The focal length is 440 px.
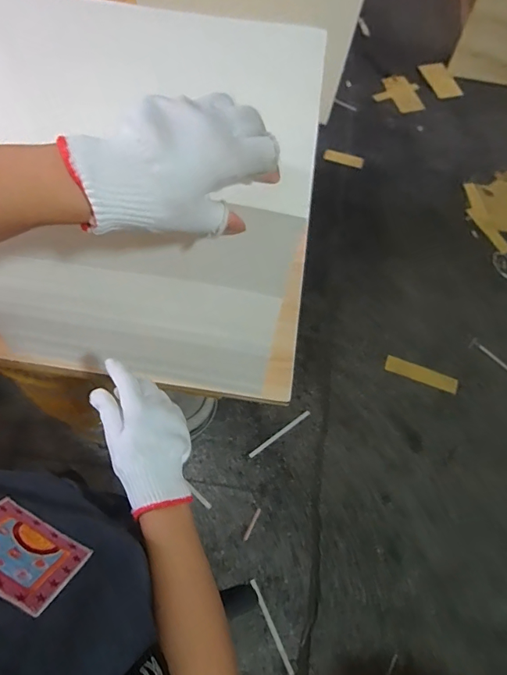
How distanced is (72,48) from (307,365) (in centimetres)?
122.6

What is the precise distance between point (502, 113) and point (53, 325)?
2.529m

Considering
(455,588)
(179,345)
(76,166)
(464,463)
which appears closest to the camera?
(76,166)

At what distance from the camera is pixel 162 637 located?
1.147ft

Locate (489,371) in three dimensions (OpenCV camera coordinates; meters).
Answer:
(0.818, 0.130, 1.594)

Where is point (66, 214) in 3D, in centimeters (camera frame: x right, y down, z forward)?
(-12.5, -7.9, 29.7)

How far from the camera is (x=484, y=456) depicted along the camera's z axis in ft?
4.876

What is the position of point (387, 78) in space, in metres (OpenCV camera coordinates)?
(0.672, -1.294, 2.460)

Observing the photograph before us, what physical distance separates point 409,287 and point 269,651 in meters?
1.347

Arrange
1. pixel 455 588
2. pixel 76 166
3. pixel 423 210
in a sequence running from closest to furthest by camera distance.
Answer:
1. pixel 76 166
2. pixel 455 588
3. pixel 423 210

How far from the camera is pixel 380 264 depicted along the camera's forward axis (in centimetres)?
181.9

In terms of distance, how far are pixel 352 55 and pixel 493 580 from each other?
97.08 inches

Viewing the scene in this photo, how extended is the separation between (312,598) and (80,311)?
3.552 ft

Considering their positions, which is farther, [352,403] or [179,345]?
[352,403]

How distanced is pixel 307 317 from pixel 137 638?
1.442 metres

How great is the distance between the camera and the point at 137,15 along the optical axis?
50.9 centimetres

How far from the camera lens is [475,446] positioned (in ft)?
4.941

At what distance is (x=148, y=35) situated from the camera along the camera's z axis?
51.7 cm

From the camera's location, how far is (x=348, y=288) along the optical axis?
1.711 m

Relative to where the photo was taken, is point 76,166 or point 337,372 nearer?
point 76,166

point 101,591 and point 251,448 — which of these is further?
point 251,448

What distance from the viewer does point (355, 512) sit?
138.1 centimetres

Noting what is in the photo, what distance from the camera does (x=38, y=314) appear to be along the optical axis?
1.778ft
